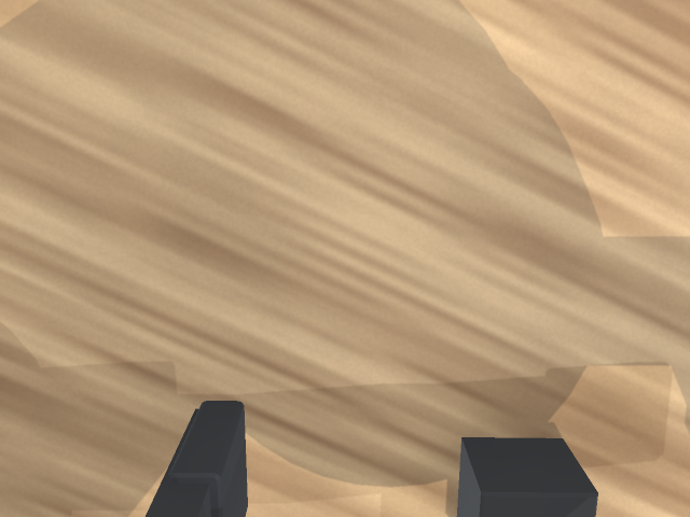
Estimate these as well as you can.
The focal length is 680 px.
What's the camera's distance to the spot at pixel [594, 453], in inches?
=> 6.0
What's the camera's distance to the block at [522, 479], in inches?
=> 5.2
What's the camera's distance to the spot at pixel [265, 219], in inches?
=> 5.5
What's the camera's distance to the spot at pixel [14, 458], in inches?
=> 6.0
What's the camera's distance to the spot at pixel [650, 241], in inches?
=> 5.5
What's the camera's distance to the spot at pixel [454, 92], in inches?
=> 5.2
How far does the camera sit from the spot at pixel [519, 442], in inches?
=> 5.8
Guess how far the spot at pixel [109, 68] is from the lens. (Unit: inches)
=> 5.2
